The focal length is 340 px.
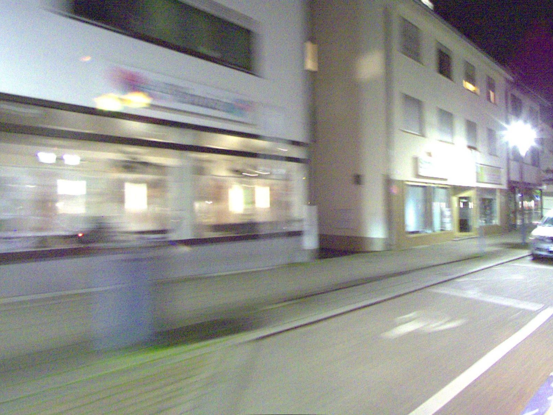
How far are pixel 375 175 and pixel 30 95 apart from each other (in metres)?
9.85

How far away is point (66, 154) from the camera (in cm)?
950

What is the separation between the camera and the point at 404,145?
12.6 meters

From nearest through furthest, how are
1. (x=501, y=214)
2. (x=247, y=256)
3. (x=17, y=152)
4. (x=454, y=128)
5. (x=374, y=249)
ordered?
(x=247, y=256)
(x=17, y=152)
(x=374, y=249)
(x=454, y=128)
(x=501, y=214)

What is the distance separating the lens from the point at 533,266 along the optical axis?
8.33 m

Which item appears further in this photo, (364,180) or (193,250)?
(364,180)

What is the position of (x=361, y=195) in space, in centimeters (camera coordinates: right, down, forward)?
(314, -42, 1249)

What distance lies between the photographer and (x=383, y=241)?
38.7ft

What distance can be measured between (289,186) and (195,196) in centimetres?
313

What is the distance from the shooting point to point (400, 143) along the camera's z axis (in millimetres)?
12351

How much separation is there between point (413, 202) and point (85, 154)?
1135 cm

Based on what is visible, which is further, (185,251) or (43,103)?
(185,251)

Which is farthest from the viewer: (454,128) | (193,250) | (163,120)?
(454,128)

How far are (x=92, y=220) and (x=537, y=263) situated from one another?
1108 centimetres

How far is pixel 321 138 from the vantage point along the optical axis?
45.8ft

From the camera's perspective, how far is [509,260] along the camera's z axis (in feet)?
30.6

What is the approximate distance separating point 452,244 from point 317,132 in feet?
22.3

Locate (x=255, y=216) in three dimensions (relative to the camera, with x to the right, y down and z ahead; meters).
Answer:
(-0.51, 0.22, 8.50)

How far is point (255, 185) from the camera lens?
8.52 metres

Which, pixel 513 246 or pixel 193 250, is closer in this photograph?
pixel 193 250

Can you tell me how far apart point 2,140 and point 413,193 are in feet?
42.5

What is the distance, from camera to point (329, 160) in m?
13.6

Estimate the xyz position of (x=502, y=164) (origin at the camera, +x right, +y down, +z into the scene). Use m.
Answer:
(13.02, -2.39, 19.31)
